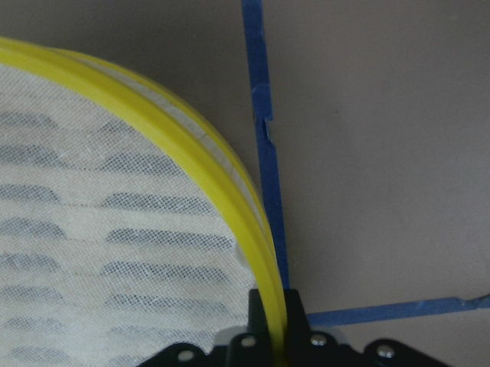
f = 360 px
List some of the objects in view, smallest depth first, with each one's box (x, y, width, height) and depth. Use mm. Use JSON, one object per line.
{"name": "blue tape", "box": [242, 0, 47, 289], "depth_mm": 193}
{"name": "blue tape", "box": [307, 295, 183, 31], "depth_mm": 210}

